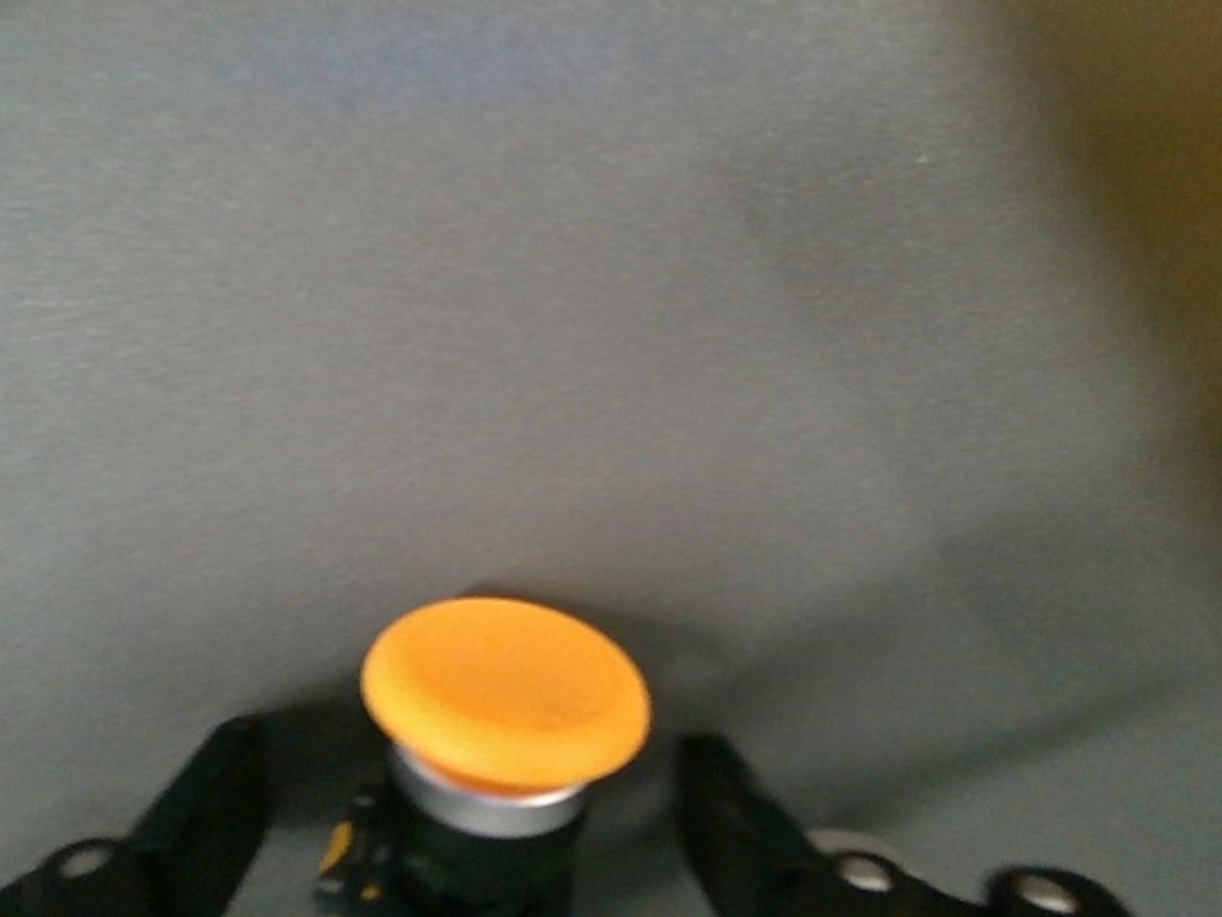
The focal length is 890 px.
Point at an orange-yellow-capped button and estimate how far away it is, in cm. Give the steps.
Location: (507, 694)
Endpoints: (362, 673), (648, 720)
Size in the image = sqrt((648 - 362)**2 + (720 - 673)**2) = 290 px
Actual size ~ 4.0 cm
Depth = focal length * actual size / size in the image = 890 * 4.0 / 290 = 12.3 cm
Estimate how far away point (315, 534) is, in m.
0.14
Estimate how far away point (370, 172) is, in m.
0.13
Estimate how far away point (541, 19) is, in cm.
12.1
